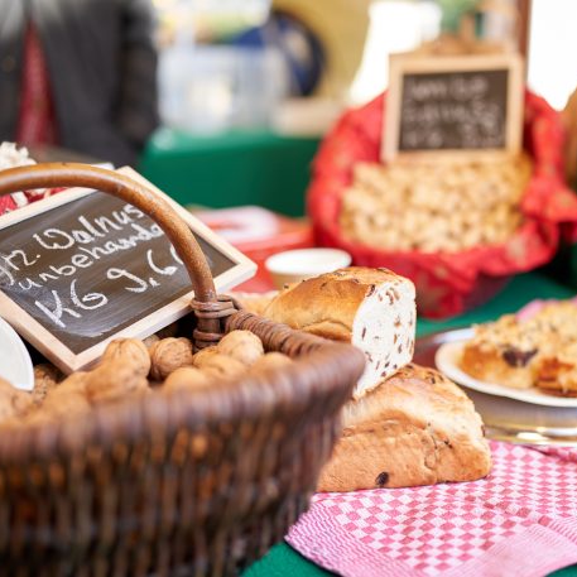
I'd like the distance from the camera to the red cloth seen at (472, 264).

157 cm

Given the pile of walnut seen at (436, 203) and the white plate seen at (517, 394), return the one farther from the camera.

the pile of walnut

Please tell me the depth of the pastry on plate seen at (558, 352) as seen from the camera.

132 cm

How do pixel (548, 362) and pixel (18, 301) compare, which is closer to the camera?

pixel (18, 301)

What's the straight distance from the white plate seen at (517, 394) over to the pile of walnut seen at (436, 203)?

44 cm

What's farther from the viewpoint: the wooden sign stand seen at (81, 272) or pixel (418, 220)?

pixel (418, 220)

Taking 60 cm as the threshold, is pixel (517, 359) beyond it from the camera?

yes

